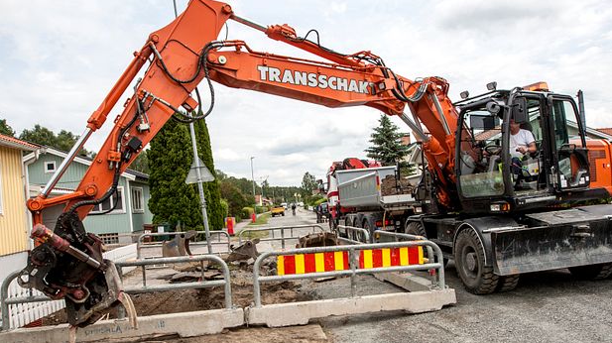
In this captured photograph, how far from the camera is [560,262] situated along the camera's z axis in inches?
274

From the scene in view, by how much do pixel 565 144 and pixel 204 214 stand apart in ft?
28.2

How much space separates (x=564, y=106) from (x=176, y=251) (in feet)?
32.2

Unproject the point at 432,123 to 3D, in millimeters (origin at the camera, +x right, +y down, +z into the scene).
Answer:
(2239, -849, 8653)

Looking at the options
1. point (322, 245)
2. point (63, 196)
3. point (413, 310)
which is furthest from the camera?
point (322, 245)

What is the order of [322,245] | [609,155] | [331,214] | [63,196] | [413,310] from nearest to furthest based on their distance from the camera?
[63,196]
[413,310]
[609,155]
[322,245]
[331,214]

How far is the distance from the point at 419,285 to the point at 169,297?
4.38 metres

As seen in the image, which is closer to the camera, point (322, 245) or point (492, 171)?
point (492, 171)

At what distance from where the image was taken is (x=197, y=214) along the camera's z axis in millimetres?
24573

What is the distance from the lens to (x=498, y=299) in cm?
701

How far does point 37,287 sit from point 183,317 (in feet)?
5.68

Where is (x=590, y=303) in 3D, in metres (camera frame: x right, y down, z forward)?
(3.74, 1.74, 6.47)

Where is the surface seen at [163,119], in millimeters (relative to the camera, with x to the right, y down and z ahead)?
(-1818, -663, 6240)

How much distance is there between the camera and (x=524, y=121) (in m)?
7.21

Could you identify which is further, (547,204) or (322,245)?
(322,245)

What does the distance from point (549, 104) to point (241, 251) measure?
7614mm

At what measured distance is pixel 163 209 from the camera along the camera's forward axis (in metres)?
24.4

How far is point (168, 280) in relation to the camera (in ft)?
35.8

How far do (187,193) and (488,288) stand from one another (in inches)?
755

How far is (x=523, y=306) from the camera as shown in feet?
21.5

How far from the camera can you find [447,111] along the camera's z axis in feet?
28.1

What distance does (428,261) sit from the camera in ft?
24.0

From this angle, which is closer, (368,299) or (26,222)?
(368,299)
